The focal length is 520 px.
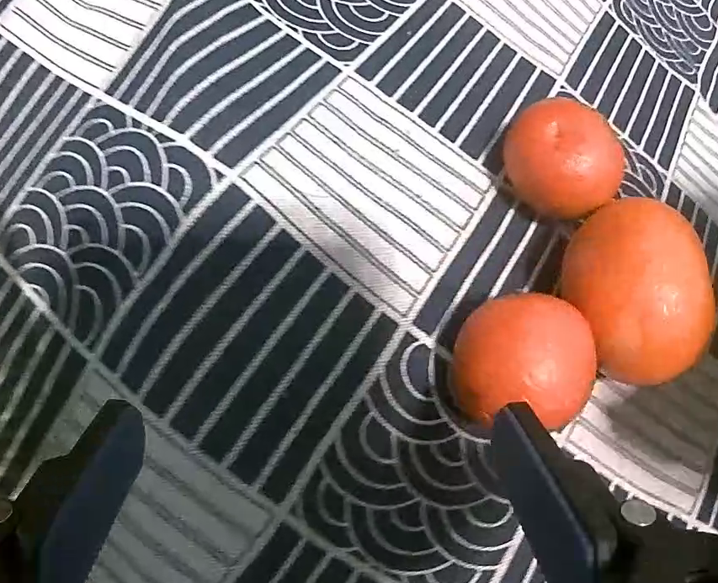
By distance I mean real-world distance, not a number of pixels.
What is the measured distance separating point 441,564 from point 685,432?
0.392 ft

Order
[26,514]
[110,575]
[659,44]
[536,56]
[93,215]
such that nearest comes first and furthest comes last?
[26,514] → [110,575] → [93,215] → [536,56] → [659,44]

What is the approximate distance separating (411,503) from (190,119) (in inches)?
5.67

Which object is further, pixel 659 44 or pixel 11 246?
pixel 659 44

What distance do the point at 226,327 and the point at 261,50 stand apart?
10.9cm

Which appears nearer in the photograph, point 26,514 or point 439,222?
point 26,514

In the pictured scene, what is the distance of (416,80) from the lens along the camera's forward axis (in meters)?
0.20

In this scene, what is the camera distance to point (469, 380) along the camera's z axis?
14.2cm

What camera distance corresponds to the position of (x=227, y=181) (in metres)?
0.16

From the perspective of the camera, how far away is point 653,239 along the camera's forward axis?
0.14 meters

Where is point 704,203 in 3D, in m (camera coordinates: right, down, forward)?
(0.181, -0.043, 0.222)

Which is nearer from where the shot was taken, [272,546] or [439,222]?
[272,546]

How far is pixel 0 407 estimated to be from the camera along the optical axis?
14.5cm

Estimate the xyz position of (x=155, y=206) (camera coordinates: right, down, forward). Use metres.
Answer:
(-0.064, -0.026, 0.152)

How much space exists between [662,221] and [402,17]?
0.14 m

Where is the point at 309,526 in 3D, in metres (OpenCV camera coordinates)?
(-0.013, 0.068, 0.138)

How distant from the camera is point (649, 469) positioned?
0.17 meters

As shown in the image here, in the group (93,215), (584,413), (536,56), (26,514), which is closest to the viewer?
(26,514)

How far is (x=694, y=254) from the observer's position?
0.14 meters

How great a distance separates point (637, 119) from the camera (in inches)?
8.89

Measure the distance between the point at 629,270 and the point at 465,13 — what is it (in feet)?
0.48

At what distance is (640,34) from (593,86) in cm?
6.5

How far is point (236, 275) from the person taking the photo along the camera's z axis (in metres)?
0.15
